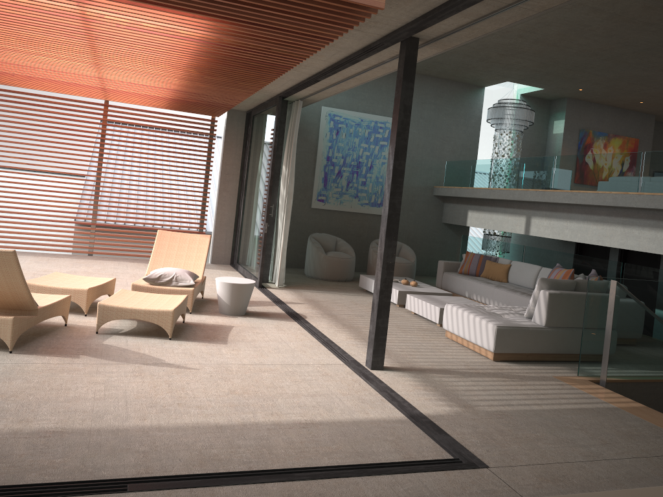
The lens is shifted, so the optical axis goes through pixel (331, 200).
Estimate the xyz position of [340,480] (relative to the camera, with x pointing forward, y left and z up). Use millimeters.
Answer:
(2983, -49, -1461)

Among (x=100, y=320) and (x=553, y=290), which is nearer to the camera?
(x=100, y=320)

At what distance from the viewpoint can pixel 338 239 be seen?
10935 millimetres

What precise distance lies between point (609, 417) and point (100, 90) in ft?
26.7

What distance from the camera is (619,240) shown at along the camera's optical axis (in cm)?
801

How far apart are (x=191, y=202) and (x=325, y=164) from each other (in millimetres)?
4799

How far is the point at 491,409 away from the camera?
4334 mm

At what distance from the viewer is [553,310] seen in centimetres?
593

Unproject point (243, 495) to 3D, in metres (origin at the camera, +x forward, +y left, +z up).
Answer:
(2.73, 0.42, -1.41)

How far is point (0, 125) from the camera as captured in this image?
9.65 m

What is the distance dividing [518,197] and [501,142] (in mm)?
3055

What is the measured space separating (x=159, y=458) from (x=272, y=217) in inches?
244

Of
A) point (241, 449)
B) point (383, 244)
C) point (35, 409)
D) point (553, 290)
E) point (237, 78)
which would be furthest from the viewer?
point (237, 78)

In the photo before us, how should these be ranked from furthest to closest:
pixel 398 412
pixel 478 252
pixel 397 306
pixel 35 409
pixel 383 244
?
pixel 478 252 > pixel 397 306 > pixel 383 244 > pixel 398 412 > pixel 35 409

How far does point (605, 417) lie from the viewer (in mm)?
4439

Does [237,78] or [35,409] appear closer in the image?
[35,409]

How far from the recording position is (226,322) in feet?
20.6

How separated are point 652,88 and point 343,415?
10354 mm

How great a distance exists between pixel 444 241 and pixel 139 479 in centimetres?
1036

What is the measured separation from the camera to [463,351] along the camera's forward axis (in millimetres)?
6072

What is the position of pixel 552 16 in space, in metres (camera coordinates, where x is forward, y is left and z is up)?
(7.93, -3.06, 2.55)

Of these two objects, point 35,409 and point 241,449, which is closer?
point 241,449

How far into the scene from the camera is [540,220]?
9.56m
